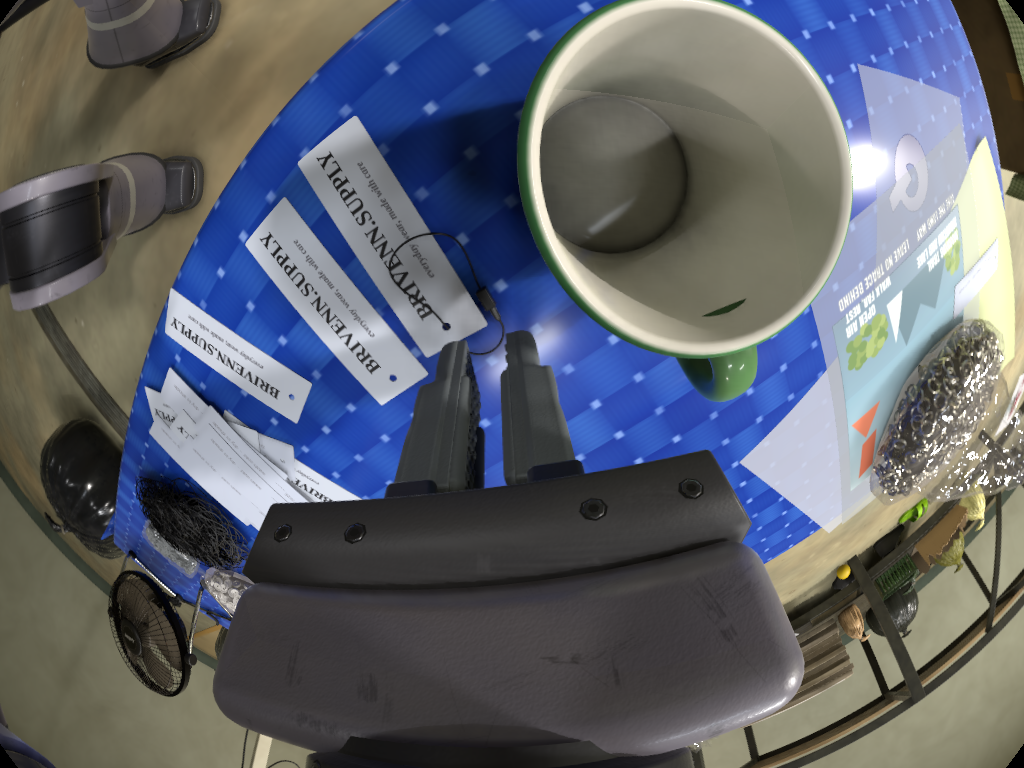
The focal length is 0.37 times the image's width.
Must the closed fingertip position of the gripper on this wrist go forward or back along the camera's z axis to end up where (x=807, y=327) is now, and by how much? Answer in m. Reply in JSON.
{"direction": "forward", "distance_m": 0.019}

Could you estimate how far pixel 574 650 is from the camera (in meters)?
0.04

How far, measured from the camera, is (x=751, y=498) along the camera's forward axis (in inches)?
9.65

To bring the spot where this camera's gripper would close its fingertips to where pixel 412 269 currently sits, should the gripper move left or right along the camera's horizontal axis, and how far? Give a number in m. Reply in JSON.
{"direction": "left", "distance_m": 0.036}

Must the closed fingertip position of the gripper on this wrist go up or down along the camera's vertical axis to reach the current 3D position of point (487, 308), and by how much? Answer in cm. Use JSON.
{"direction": "up", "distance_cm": 2.6}

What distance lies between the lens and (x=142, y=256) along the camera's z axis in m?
0.46

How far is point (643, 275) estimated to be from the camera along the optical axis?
12.0cm

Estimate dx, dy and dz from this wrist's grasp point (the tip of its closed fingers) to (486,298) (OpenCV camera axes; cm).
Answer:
(-0.3, -3.0, 0.9)

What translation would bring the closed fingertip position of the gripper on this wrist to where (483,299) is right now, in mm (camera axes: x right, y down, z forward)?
(-5, -30, 10)

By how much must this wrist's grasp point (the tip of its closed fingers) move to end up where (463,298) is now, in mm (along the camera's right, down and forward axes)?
(-14, -31, 13)

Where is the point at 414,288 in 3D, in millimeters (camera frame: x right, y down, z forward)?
(-44, -43, 164)

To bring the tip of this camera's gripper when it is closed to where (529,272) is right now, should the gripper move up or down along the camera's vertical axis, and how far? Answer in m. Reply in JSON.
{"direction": "up", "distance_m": 0.042}

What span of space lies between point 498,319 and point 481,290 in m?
0.02

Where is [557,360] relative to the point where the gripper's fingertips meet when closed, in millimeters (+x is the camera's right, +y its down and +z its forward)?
(30, -4, 31)

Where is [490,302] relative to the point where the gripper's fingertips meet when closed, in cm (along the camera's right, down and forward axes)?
(-0.1, -2.9, 1.0)

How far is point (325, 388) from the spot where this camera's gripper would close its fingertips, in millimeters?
103

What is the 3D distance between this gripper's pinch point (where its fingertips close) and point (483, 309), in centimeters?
3.2

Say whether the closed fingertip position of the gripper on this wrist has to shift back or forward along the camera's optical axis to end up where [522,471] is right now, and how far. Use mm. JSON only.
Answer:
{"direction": "back", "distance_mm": 70}
